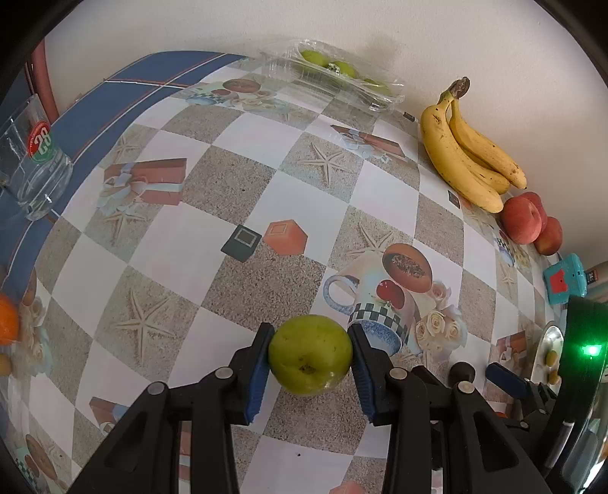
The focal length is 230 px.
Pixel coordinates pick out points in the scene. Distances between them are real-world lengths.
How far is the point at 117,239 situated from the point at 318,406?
189 mm

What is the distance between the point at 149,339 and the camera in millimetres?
120

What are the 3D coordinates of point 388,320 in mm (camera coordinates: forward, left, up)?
(164, -60, -39)

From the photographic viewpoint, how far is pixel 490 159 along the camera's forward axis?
23.3 centimetres

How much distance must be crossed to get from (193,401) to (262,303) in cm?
9.1

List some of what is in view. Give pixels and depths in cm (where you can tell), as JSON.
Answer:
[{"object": "glass", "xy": [32, 156]}, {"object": "green apple", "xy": [310, 354], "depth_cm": 8.9}]

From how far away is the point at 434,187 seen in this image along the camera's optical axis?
0.231 m

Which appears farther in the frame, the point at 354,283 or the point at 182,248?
the point at 354,283

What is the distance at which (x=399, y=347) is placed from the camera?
16.0cm

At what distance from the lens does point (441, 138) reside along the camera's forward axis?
0.217 meters

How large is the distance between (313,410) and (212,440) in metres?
0.100

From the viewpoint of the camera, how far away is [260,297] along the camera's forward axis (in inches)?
5.87

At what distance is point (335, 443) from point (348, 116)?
338 millimetres

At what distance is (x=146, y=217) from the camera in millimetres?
146

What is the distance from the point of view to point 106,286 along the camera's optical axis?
12.1 cm

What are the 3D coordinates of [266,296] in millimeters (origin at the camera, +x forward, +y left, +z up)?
(150, 27, -19)

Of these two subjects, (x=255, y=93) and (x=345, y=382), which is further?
(x=255, y=93)

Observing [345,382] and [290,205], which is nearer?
[345,382]
